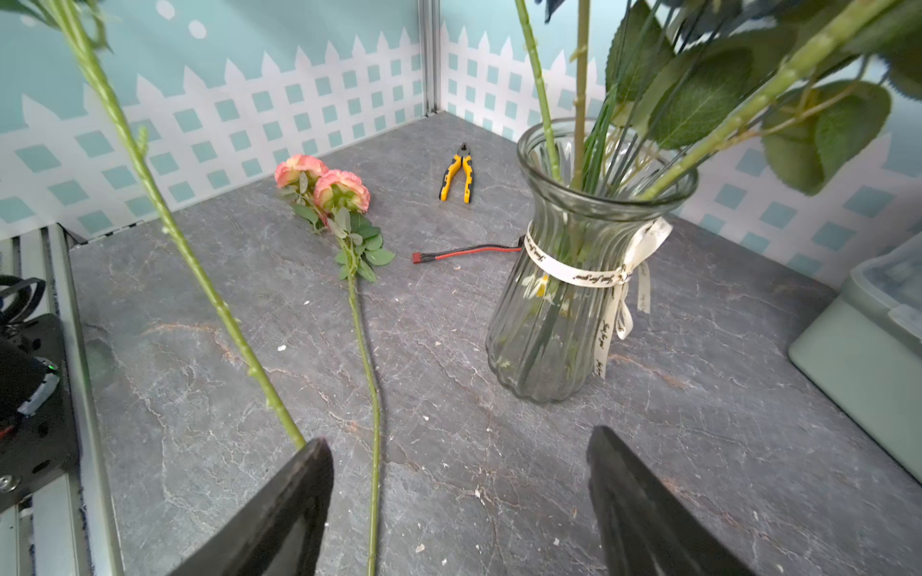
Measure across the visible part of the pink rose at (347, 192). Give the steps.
Real size ≈ 7.6 cm
Edge pixels: (314, 192), (368, 192)
Size in the image = 368 − 314 = 54 px
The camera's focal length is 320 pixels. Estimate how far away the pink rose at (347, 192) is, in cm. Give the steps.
Distance from the camera = focal length × real size / size in the image = 320 × 7.6 / 54 = 45.0 cm
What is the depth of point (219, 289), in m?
0.40
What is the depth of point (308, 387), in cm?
32.0
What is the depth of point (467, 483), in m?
0.27
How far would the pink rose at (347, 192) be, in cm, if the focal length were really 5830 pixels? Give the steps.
Distance from the camera = focal length × real size / size in the image = 5830 × 7.6 / 54 = 820.5 cm
